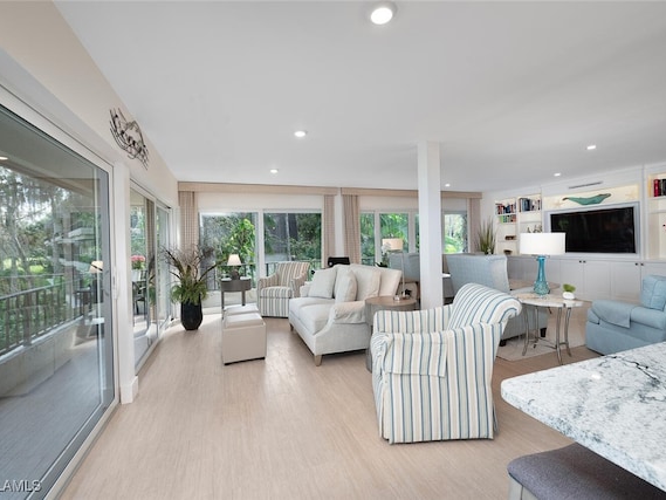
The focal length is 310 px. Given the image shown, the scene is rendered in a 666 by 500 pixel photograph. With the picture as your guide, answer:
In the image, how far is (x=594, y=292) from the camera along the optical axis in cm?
589

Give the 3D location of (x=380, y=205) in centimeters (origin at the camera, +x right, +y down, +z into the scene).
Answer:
(109, -101, 711)

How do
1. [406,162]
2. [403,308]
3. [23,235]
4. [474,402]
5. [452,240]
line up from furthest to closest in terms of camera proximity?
[452,240]
[406,162]
[403,308]
[474,402]
[23,235]

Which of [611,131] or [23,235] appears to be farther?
[611,131]

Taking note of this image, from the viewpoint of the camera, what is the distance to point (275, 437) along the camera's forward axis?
201 centimetres

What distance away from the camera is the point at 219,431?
209 cm

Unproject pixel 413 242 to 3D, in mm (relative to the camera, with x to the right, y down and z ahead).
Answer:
(1882, -163, 7287)

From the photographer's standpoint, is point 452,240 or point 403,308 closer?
point 403,308

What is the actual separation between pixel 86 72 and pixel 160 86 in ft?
1.60

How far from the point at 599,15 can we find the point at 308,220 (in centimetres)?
536

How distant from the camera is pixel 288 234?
253 inches

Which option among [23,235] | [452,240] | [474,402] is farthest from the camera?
[452,240]

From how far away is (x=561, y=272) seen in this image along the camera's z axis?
21.2 feet

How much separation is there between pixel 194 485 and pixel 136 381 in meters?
1.34

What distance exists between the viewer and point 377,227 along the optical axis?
7084 millimetres

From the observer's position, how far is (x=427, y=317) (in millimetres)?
2410

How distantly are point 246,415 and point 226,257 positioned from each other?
3.95 metres

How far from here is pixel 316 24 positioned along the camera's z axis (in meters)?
1.61

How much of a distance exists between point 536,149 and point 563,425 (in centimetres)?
432

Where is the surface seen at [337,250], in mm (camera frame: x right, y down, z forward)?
(100, 0, 6734)

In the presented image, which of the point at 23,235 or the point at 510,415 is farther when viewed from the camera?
the point at 510,415

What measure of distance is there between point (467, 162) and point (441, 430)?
3.85 m

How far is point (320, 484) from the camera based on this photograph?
162cm
